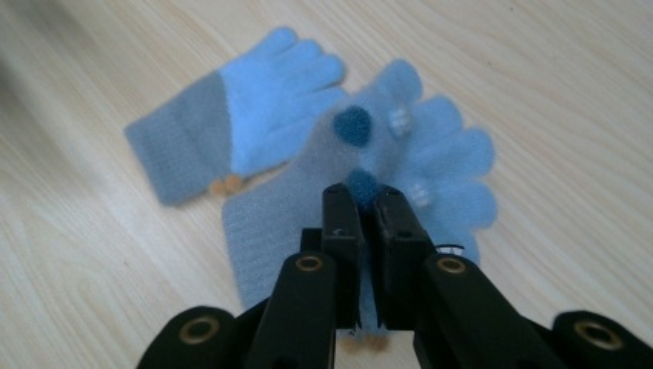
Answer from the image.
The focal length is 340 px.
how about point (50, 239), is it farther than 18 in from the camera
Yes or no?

no

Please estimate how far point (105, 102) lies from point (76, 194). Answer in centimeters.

6.1 cm

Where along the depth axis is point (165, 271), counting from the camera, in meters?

0.189 m

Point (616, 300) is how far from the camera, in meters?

0.191 m

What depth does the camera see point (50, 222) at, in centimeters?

19.4 cm

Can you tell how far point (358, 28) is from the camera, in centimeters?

23.0 cm

